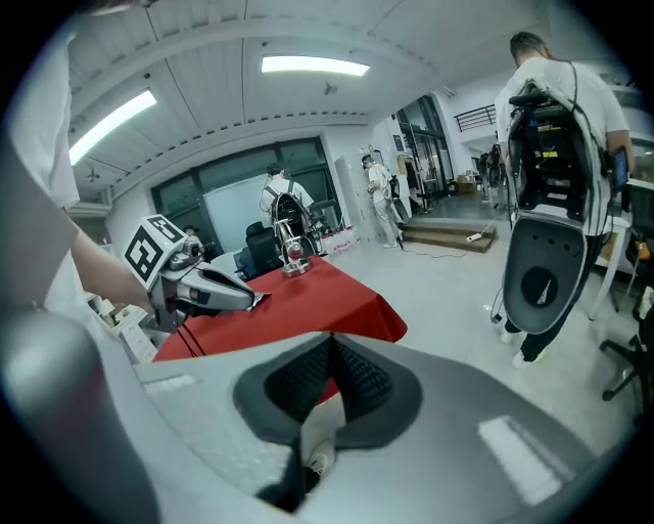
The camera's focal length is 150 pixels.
distance from camera to the point at (433, 296):
4.3 feet
depth of the point at (213, 322):
1.6 feet
the point at (433, 296) ↔ the point at (305, 316) distance:
4.7 feet
depth of the point at (405, 277):
5.8 feet
the point at (236, 221) depth estimate:
8.7 feet
